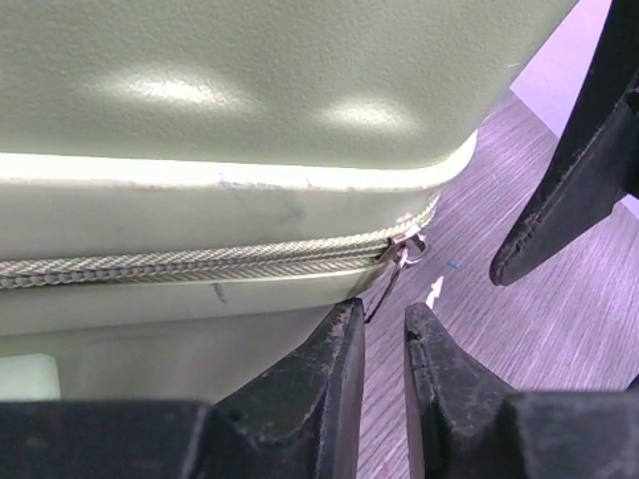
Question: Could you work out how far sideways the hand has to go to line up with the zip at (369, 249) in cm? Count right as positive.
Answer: -0.2

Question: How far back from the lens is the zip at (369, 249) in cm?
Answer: 12.0

